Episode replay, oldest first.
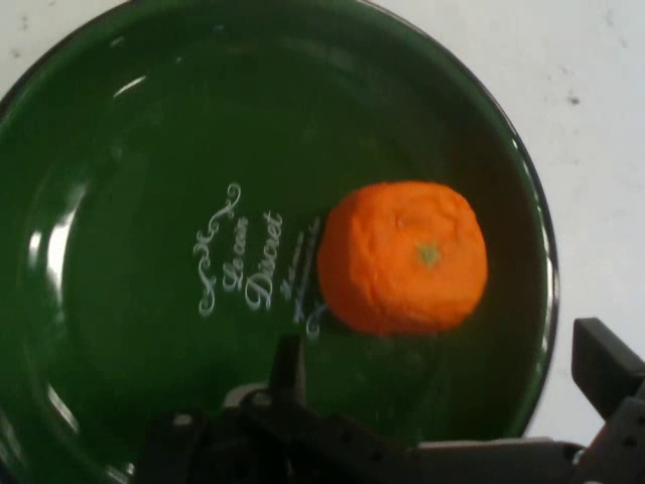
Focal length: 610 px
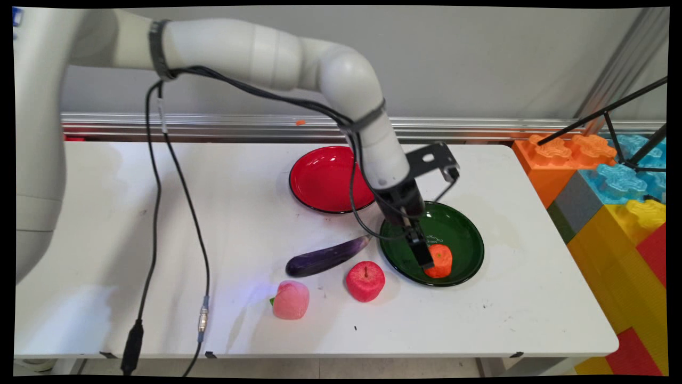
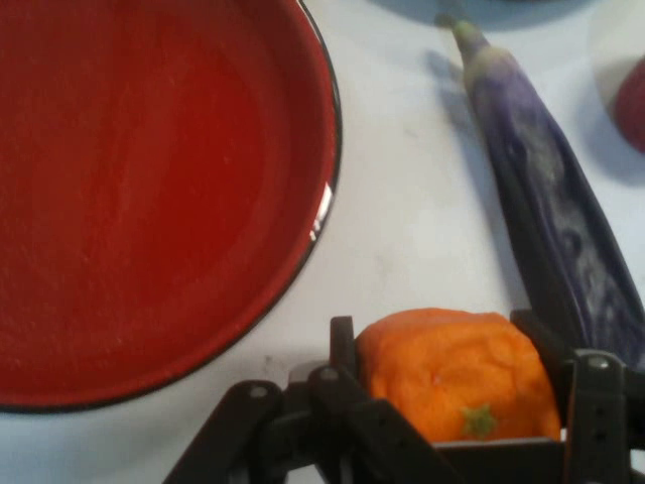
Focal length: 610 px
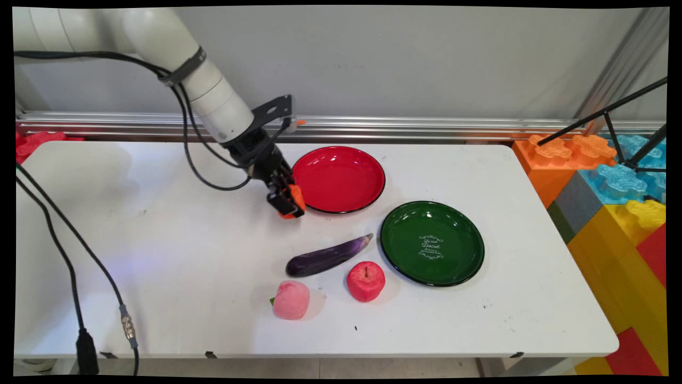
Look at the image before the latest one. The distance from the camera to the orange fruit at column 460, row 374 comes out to 14.5 cm.
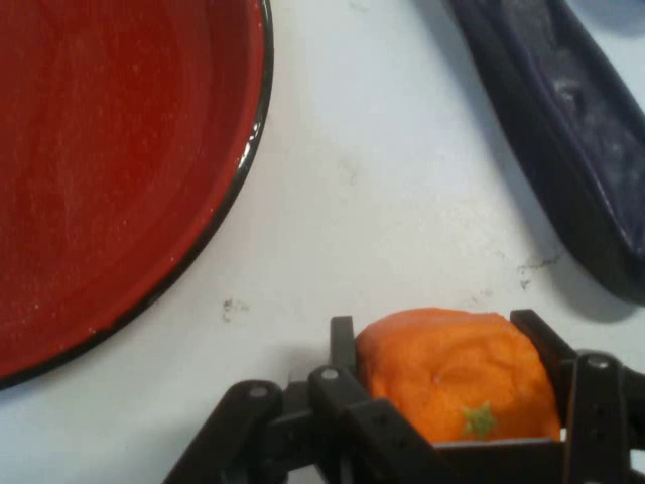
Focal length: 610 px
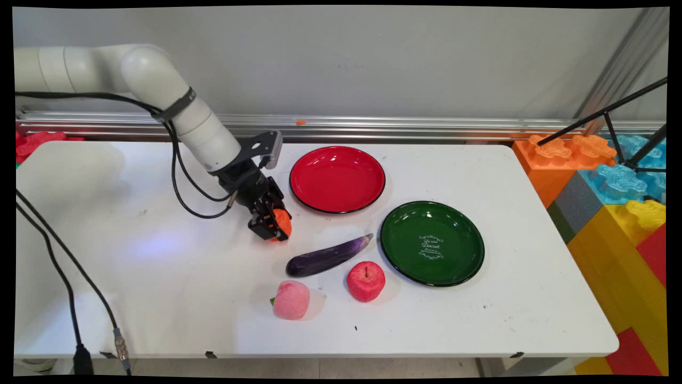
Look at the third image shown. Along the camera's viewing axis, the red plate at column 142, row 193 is 29.6 cm out.
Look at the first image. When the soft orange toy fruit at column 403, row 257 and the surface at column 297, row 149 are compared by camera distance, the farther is the surface at column 297, row 149.
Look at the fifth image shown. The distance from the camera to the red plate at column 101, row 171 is 23.6 cm.
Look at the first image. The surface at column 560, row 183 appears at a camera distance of 28.1 cm.
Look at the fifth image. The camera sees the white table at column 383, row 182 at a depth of 24.7 cm.
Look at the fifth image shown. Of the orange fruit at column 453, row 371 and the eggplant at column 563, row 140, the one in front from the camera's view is the orange fruit.
